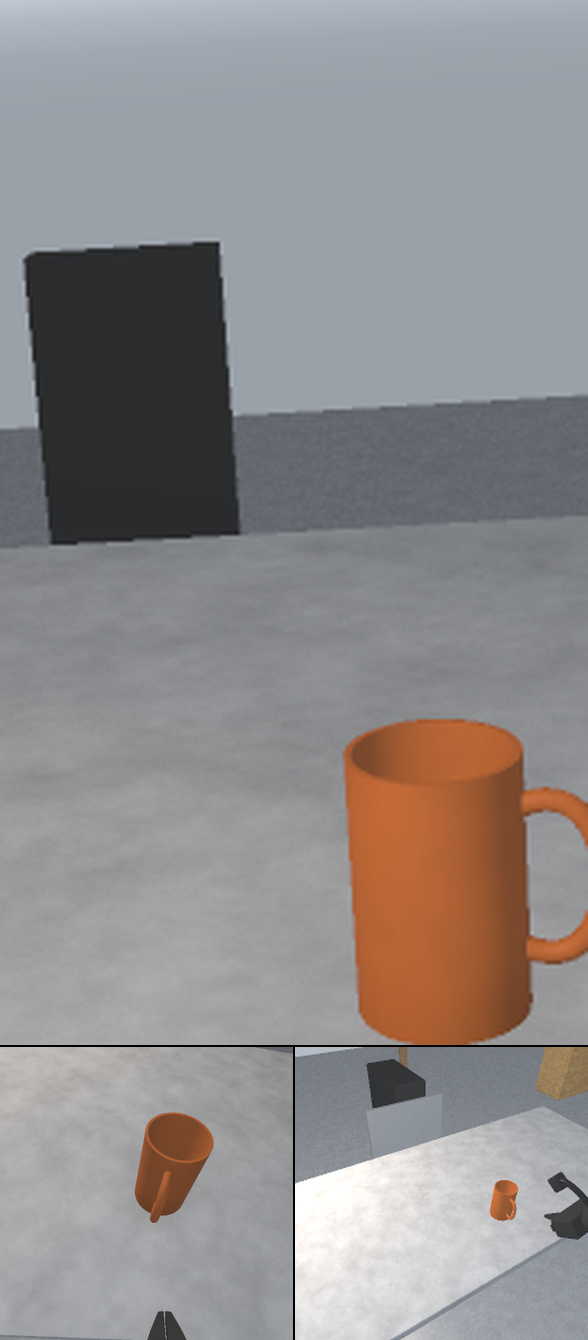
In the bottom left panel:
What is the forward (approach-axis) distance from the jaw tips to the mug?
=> About 147 mm
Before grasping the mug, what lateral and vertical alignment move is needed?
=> Left 3 mm, up 53 mm
